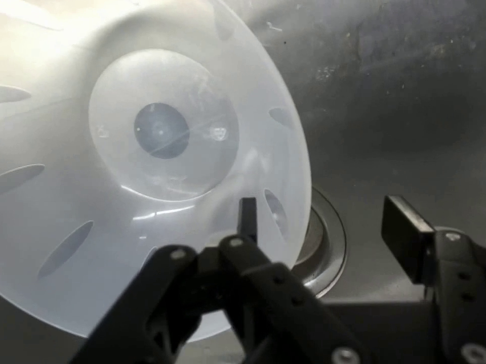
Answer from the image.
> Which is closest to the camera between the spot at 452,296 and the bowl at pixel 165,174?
The spot at 452,296.
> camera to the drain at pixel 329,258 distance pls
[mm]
268 mm.
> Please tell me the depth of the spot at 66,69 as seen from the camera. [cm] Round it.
23 cm.
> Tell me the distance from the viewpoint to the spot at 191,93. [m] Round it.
0.23 m.
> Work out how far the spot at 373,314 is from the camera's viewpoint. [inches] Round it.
3 in.
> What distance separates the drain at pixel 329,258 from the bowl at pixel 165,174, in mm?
132 mm.
